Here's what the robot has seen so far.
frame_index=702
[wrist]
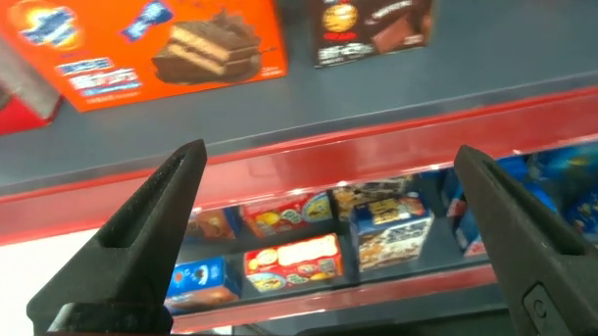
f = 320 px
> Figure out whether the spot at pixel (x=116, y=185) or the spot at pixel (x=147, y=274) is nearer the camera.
spot at pixel (x=147, y=274)
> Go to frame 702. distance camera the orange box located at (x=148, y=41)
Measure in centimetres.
21.7
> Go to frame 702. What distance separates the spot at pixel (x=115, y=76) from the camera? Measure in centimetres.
24.1
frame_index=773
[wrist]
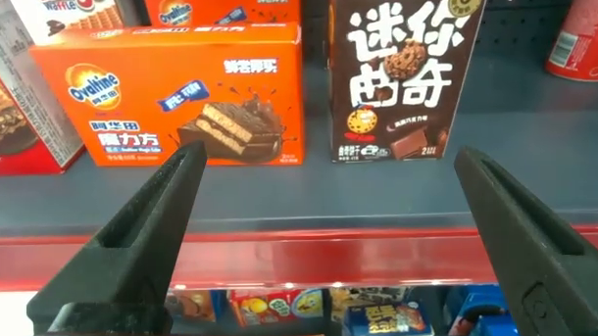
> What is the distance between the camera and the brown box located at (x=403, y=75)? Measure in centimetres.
21.1
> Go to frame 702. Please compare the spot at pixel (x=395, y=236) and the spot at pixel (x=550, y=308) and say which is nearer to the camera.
spot at pixel (x=550, y=308)
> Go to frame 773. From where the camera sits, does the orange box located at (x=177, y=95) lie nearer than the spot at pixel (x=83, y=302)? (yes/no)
No.
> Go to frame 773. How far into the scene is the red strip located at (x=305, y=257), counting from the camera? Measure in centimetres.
21.1
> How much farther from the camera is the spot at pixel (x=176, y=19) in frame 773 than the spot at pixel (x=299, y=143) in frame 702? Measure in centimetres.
14.4
